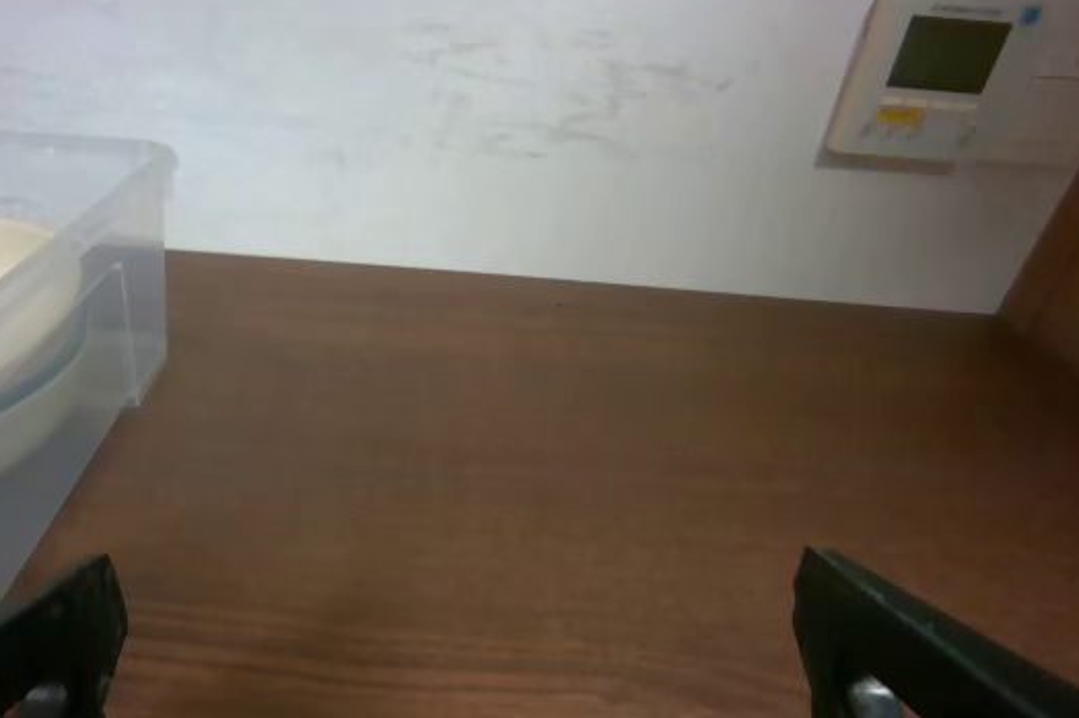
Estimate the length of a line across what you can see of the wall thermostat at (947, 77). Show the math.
Real span ≈ 13.8 cm
Edges: (851, 69), (1021, 84)
Span in pixels = sqrt((1021 - 851)^2 + (84 - 69)^2) = 171 px
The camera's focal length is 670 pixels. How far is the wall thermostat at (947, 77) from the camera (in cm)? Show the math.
Distance from the camera = focal length * real span / span in pixels = 670 * 13.8 / 171 = 54.1 cm
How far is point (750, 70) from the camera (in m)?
0.54
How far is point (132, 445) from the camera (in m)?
0.37
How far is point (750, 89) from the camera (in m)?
0.54
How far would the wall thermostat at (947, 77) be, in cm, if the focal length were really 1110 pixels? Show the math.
Distance from the camera = focal length * real span / span in pixels = 1110 * 13.8 / 171 = 89.6 cm
